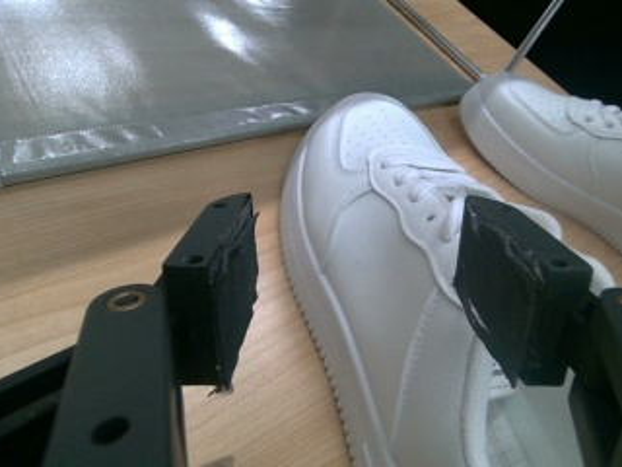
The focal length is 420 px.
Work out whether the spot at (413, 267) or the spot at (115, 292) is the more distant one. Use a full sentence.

When the spot at (413, 267) and the spot at (115, 292) are compared by camera distance, the farther is the spot at (413, 267).

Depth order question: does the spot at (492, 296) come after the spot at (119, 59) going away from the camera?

no

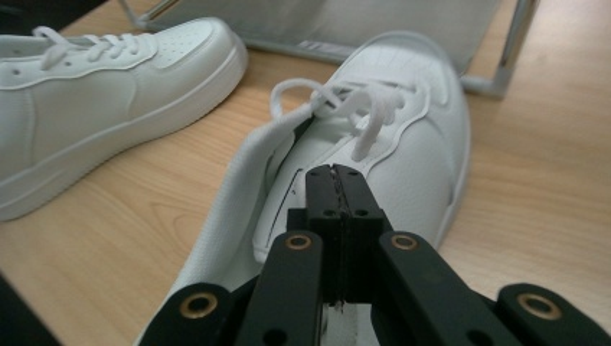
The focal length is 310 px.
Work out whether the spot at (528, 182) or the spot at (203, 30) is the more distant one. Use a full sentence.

When the spot at (528, 182) and the spot at (203, 30) are compared by camera distance, the farther is the spot at (203, 30).

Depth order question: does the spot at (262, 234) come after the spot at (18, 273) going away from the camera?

no

